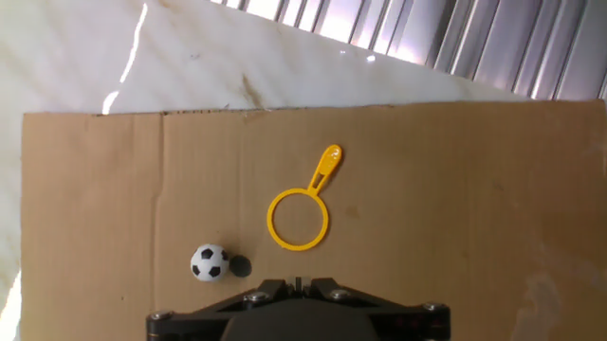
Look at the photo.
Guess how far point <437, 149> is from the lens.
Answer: roughly 41.2cm
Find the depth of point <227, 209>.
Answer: roughly 42.5cm
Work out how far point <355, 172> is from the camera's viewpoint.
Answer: roughly 41.7cm
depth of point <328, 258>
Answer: roughly 41.4cm
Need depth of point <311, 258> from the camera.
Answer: roughly 41.5cm
